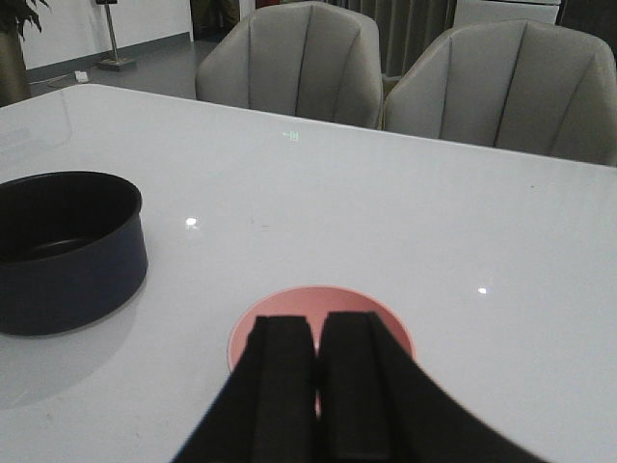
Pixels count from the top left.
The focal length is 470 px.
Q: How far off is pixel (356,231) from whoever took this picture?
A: approximately 58.9 cm
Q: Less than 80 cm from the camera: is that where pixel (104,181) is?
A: yes
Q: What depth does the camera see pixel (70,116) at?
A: approximately 92.2 cm
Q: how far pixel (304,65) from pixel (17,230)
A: approximately 87.7 cm
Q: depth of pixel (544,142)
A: approximately 102.4 cm
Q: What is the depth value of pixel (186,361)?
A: approximately 40.5 cm
